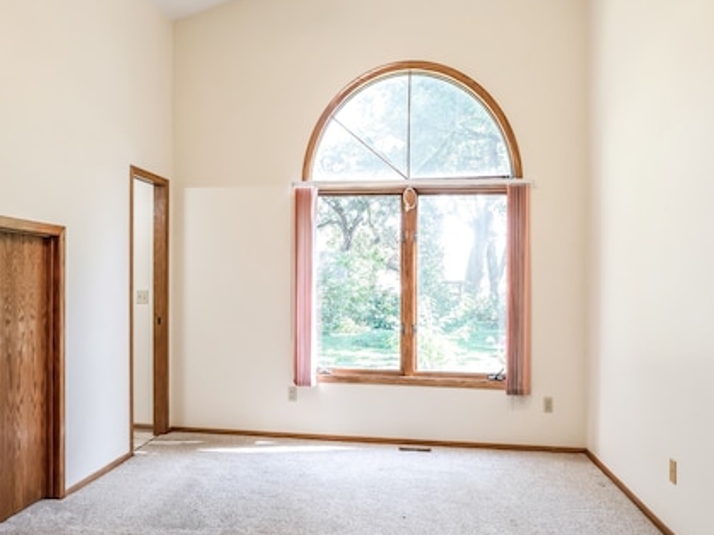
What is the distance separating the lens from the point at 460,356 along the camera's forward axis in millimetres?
4746

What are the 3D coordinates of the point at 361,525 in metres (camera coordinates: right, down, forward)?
(0.02, 1.41, 3.14)

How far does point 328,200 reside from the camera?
4.90 m

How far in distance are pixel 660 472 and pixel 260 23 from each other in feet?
14.3

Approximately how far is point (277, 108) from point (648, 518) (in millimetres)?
3906

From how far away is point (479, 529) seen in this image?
3145mm

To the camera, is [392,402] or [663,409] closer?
[663,409]

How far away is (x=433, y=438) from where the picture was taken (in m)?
4.69

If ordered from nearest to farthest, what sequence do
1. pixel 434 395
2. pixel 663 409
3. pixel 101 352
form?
pixel 663 409 < pixel 101 352 < pixel 434 395

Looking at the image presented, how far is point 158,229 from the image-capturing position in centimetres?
485

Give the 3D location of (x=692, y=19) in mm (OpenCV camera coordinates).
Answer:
(1599, -1184, 2845)

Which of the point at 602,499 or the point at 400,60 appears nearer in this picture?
the point at 602,499

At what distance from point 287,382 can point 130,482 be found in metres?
1.50

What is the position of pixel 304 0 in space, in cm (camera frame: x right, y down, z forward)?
(-45, -223, 482)

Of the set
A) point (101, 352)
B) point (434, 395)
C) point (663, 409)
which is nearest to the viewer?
point (663, 409)

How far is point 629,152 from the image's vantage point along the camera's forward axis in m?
3.69

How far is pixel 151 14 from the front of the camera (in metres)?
4.57

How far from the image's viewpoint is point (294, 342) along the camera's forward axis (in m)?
4.79

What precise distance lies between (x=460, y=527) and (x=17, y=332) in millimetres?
2697

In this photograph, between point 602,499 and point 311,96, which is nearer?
point 602,499

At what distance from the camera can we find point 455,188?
471 cm

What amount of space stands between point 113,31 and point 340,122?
6.08ft

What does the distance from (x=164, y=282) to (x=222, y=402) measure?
114cm
